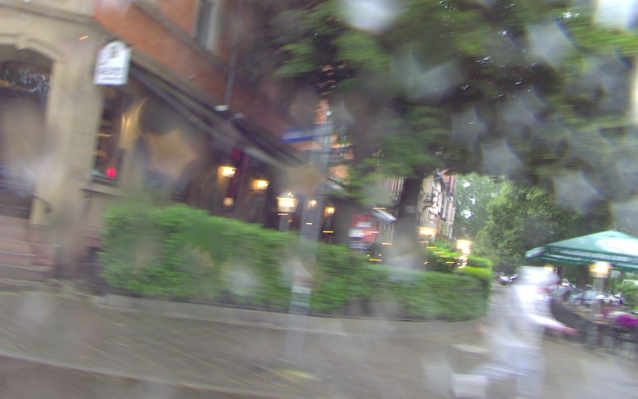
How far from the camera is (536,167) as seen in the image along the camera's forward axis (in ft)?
37.8

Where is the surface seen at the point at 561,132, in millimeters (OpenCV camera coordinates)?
(4491, -1185, 10660)

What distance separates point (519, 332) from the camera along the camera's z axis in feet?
22.9

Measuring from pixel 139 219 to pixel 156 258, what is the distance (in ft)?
2.11

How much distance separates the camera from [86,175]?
9543 mm

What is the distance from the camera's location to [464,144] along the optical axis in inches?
470

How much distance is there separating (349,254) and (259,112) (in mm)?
8059

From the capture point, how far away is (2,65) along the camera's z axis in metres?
9.29

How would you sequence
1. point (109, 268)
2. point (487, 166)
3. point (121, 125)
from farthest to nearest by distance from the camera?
point (487, 166), point (121, 125), point (109, 268)

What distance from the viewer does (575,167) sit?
11.4 metres

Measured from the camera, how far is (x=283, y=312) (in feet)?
29.6

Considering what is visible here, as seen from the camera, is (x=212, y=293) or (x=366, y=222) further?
(x=366, y=222)

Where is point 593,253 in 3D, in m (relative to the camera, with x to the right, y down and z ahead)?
(7.88, 1.55, 16.40)

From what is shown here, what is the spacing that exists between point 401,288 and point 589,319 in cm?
706

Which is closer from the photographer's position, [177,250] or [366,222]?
[177,250]

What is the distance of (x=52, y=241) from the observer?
8.86 metres

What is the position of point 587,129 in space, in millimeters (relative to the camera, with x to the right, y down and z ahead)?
(4844, -1204, 10419)

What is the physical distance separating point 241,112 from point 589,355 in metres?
10.6

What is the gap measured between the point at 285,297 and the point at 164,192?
4677 millimetres

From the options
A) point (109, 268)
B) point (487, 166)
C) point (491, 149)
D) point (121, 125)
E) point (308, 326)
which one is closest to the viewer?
point (109, 268)

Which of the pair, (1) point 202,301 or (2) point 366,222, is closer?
(1) point 202,301

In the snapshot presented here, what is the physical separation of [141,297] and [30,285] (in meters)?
1.86

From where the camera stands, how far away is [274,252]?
890cm
